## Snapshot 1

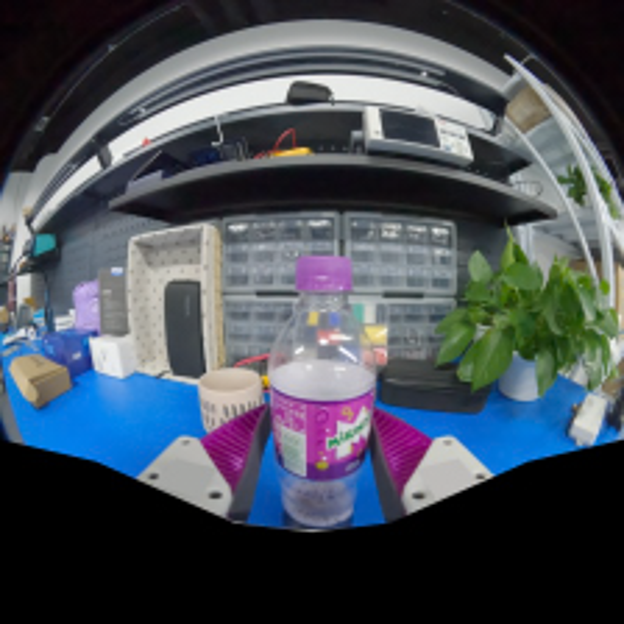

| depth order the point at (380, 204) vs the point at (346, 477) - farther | point at (380, 204) |
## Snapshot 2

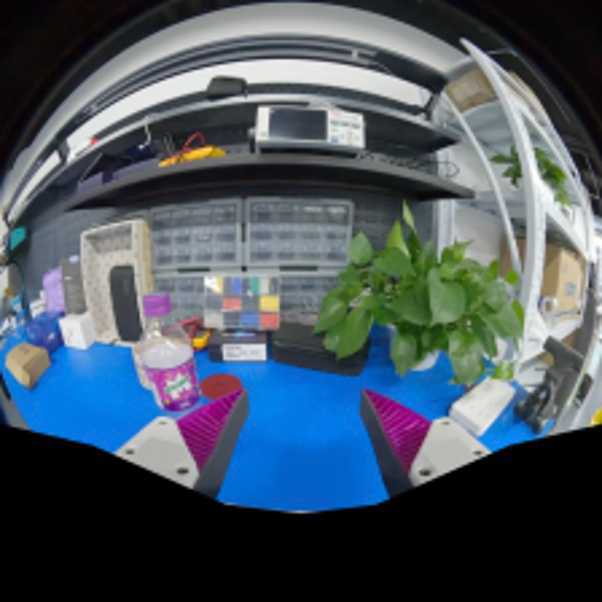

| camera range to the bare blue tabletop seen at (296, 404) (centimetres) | 39.3 |
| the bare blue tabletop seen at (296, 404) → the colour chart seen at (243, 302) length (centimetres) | 28.3 |
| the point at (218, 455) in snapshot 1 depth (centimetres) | 8.9 |
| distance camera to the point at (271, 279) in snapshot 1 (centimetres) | 53.7 |
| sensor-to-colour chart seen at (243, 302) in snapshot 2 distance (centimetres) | 56.3 |
